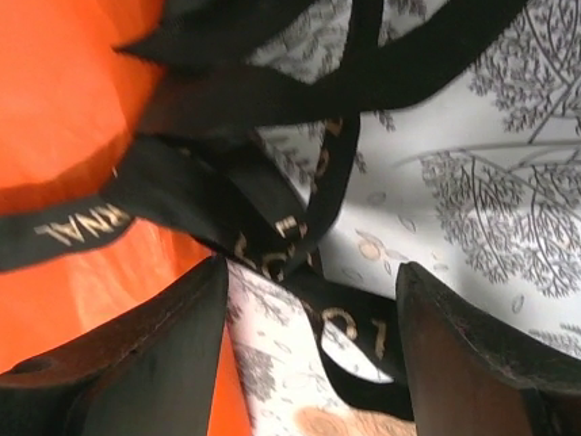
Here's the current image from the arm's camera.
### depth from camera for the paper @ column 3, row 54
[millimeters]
156mm

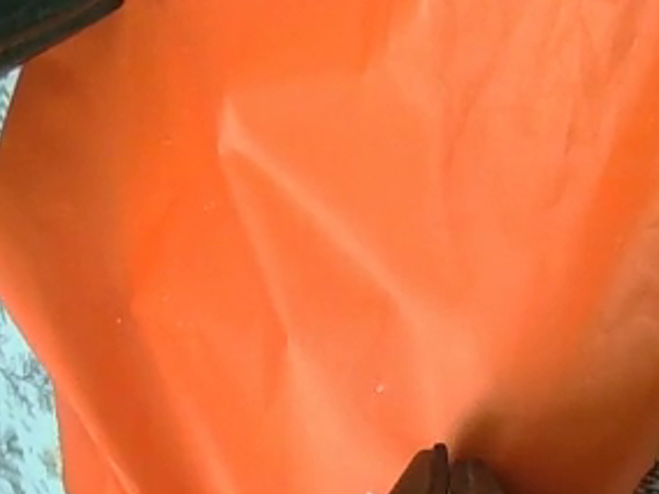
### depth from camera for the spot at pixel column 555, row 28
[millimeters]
122mm

